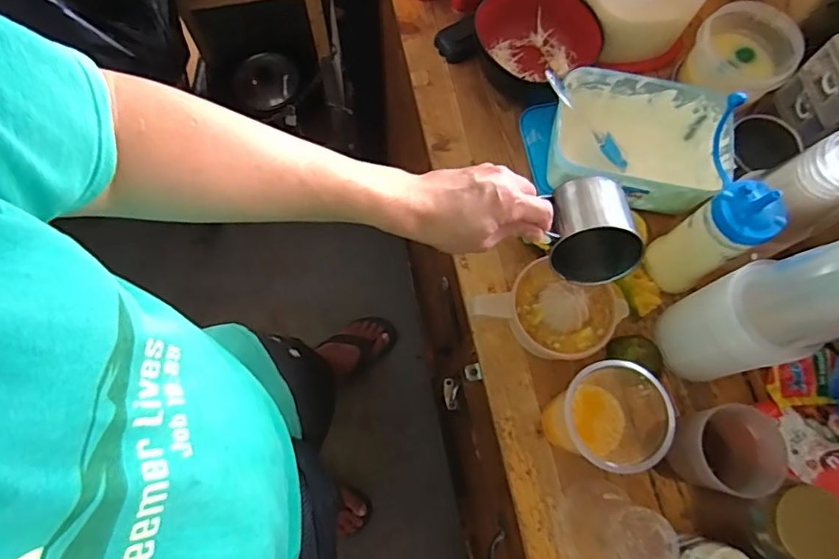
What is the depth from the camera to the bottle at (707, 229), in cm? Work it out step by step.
Opposite edges: (649, 277), (779, 191)
True span parallel to the image plane ≈ 16.3 cm
Span in the image = √((779 - 649)² + (277 - 191)²) = 156 px
Focal length ≈ 550 px
Depth = focal length · true span / span in the image = 550 · 16.3 / 156 = 57.5 cm
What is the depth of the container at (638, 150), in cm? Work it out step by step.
Opposite edges: (549, 151), (721, 184)
True span parallel to the image plane ≈ 21.4 cm
Span in the image = √((721 - 549)² + (184 - 151)²) = 175 px
Depth = focal length · true span / span in the image = 550 · 21.4 / 175 = 67.3 cm
